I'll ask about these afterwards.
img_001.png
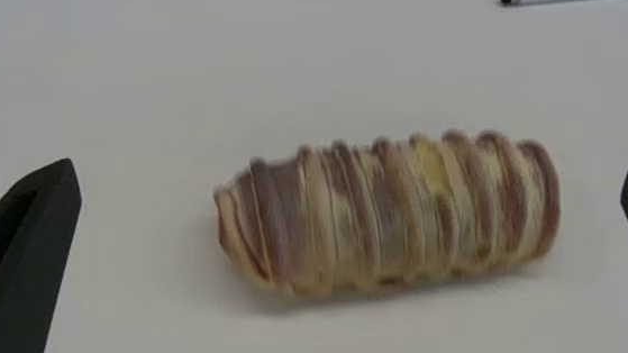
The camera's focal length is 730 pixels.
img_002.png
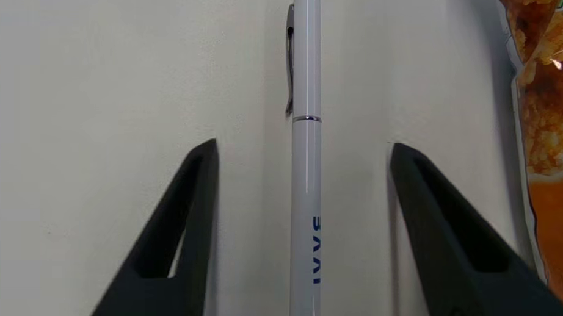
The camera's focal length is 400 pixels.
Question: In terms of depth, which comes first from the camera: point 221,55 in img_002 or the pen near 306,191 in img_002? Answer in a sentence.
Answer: Measured from the camera, the closer of point 221,55 in img_002 and the pen near 306,191 in img_002 is the pen near 306,191 in img_002.

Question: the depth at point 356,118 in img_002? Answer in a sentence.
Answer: Seen from the camera, point 356,118 in img_002 lies at a depth of 141 mm.

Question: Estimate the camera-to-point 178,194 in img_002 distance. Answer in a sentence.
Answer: In camera coordinates, point 178,194 in img_002 has a depth of 106 mm.

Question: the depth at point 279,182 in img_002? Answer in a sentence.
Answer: The z-distance from the camera to point 279,182 in img_002 is 134 mm.

